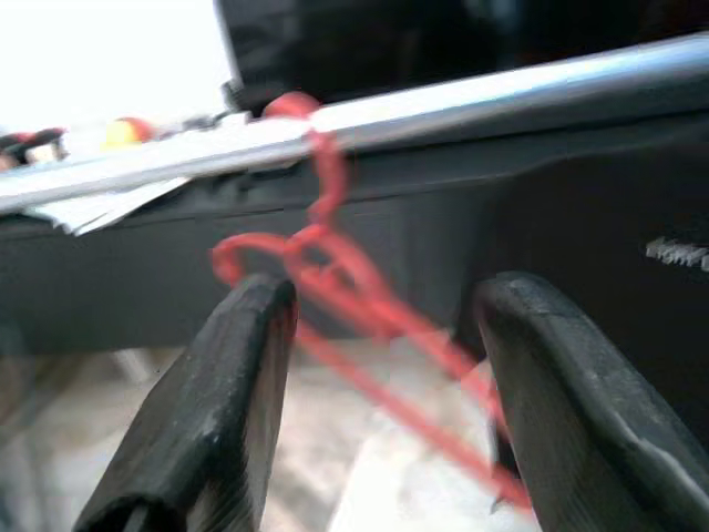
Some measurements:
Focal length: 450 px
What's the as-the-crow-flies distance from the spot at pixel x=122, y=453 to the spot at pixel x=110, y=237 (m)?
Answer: 0.938 meters
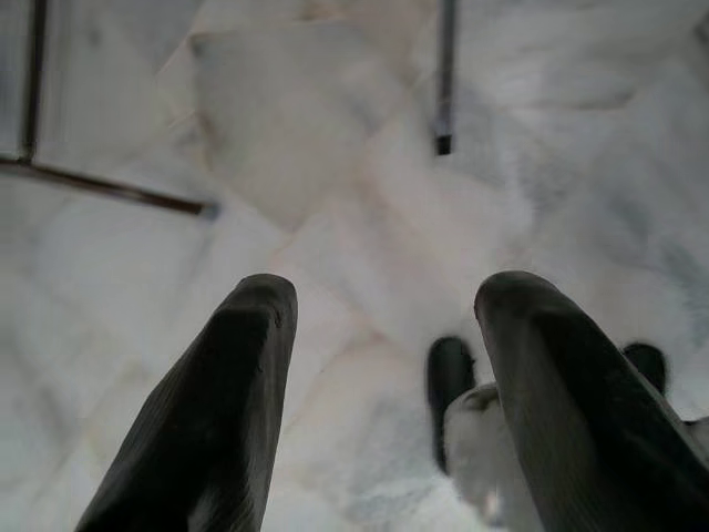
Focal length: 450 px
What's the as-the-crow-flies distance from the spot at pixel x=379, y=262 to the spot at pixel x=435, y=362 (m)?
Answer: 0.161 meters
